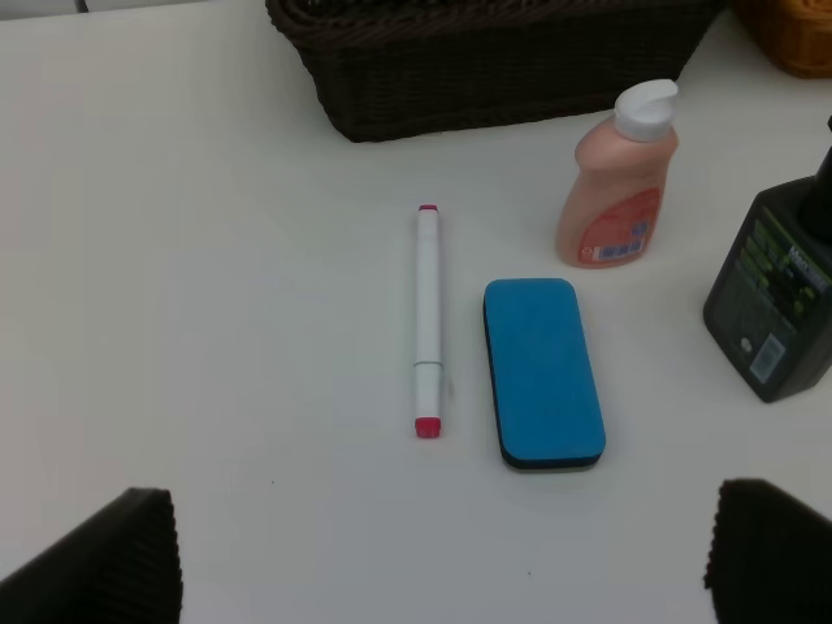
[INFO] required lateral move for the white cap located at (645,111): Right.
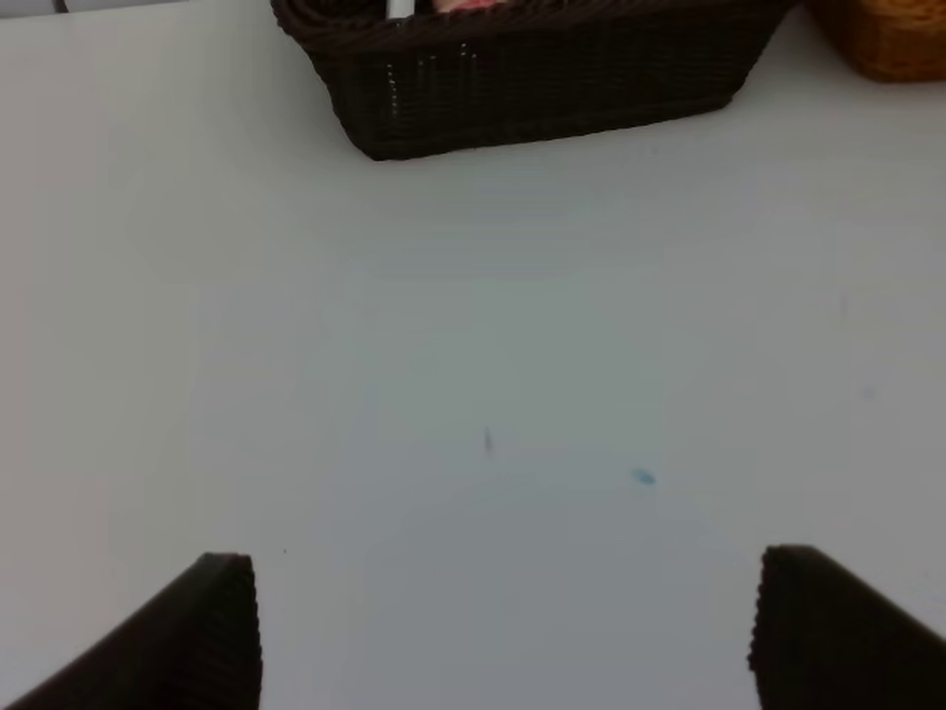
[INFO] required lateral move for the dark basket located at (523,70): Right.
